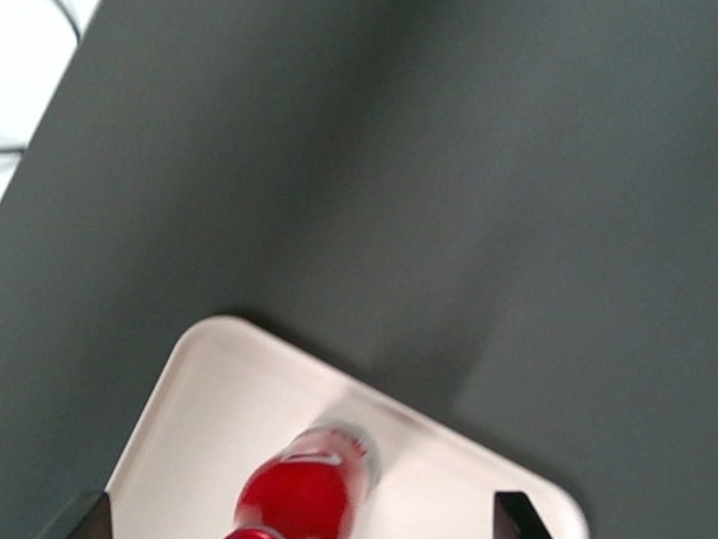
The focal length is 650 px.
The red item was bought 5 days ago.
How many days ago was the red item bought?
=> 5 days ago
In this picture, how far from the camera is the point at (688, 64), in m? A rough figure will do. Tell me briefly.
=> 0.38 meters, roughly.
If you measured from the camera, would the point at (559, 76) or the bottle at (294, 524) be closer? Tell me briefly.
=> The bottle at (294, 524), I think.
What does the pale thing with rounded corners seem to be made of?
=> Smooth plastic
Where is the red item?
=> The red item is in the pale tray.
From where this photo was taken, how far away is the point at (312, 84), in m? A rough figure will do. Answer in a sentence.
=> The camera is 0.41 meters from the point at (312, 84).
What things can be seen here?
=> A red drink container, a pale tray, a dark grey surface, dark gripper tips and a thin dark cable
